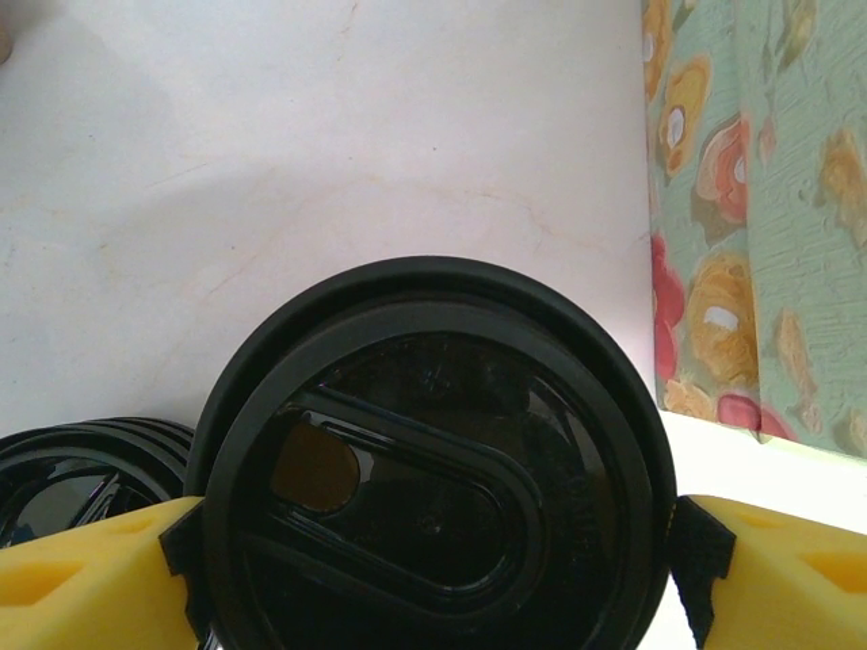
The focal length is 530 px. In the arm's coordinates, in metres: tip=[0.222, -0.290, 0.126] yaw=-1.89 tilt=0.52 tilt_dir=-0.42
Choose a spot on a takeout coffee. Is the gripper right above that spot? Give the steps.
Takeout coffee: at (434, 474)
Spot straight below the gripper: (443, 522)
Gap right in the picture ≈ -0.002 m
Gap up in the picture ≈ 0.010 m
Picture right, in the arm's axes = (cos(yaw), sin(yaw)) = (cos(-1.89), sin(-1.89)) = (-0.314, -0.949)
Picture up, in the arm's axes = (-sin(yaw), cos(yaw)) = (0.949, -0.314)
Move = gap right × picture right + gap up × picture up = -0.002 × (-0.314, -0.949) + 0.010 × (0.949, -0.314) = (0.010, -0.001) m
New position = tip + move = (0.222, -0.290) + (0.010, -0.001) = (0.232, -0.291) m
Length of the move = √(0.010² + (-0.001)²) = 0.010 m
Lined up (within 0.02 m)? 0.010 < 0.02, so yes
